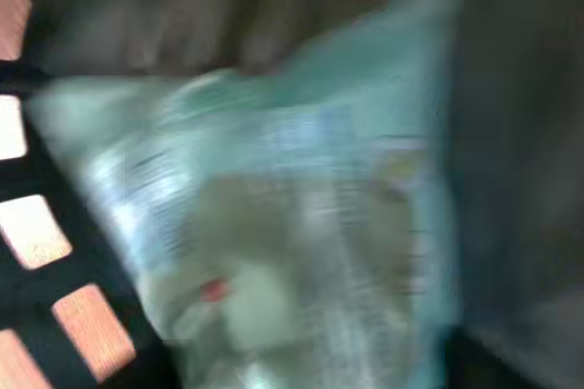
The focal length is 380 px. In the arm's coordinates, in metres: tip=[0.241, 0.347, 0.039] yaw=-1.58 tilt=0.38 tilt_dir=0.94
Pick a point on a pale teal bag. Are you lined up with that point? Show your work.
Pale teal bag: at (289, 236)
Going straight down, the gripper lands at: (311, 348)
Offset right in the image ~ -0.008 m
Offset up in the image ~ 0.027 m
Image right, in the arm's axes = (cos(yaw), sin(yaw)) = (cos(-1.58), sin(-1.58)) = (-0.009, -1.000)
Image up, in the arm's axes = (-sin(yaw), cos(yaw)) = (1.000, -0.009)
Move = offset right * image right + offset up * image up = -0.008 * (-0.009, -1.000) + 0.027 * (1.000, -0.009) = (0.027, 0.008) m
Target = tip + move = (0.241, 0.347) + (0.027, 0.008) = (0.268, 0.355) m
Distance to move = sqrt(0.027**2 + 0.008**2) = 0.028 m
Lined up (within 0.02 m)? 0.028 >= 0.02, so no
